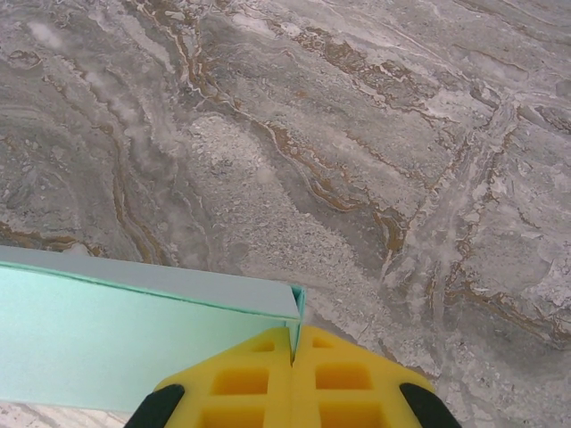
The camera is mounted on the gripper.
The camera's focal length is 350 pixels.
From the lens, the surface at (x=339, y=145) is about two hundred fifty-one millimetres away.
The photo places the surface at (x=155, y=165) at a depth of two hundred thirty-three millimetres.
The range from the camera to the surface at (x=357, y=122) is two hundred sixty millimetres.
The segment joining the surface at (x=125, y=69) and the surface at (x=546, y=112) has a length of three hundred thirty-three millimetres.
